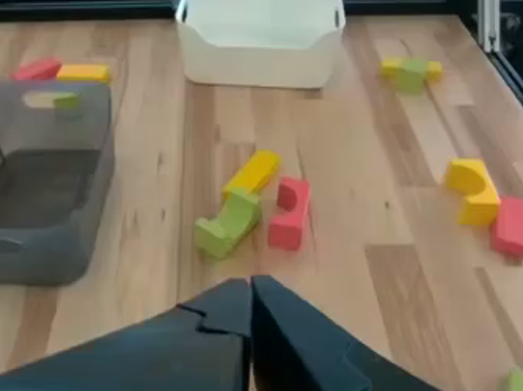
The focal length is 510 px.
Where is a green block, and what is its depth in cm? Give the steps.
Pixel: (220, 231)
Endpoints: (201, 248), (255, 194)
Span in the image = √((255 - 201)² + (248 - 194)²) = 76 px
Actual span ≈ 6.8 cm
Depth = focal length · actual span / span in the image = 510 · 6.8 / 76 = 45.6 cm
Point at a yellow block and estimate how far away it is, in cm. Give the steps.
Pixel: (468, 179)
Endpoints: (460, 159), (485, 226)
Span in the image = √((485 - 460)² + (226 - 159)²) = 72 px
Actual span ≈ 6.8 cm
Depth = focal length · actual span / span in the image = 510 · 6.8 / 72 = 48.2 cm
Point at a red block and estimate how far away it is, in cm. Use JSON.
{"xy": [514, 228], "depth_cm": 44.0}
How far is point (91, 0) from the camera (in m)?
0.78
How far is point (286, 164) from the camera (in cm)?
52.9
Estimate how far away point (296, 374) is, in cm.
7.0
